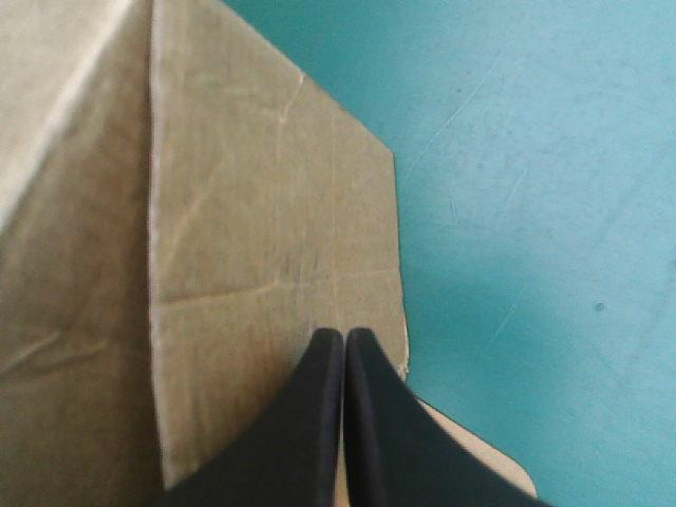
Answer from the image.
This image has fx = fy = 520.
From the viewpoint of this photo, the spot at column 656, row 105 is 224 millimeters away.
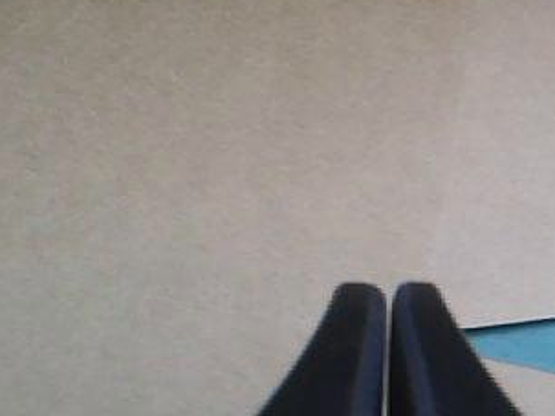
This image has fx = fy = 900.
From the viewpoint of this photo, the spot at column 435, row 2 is 265 millimeters away.
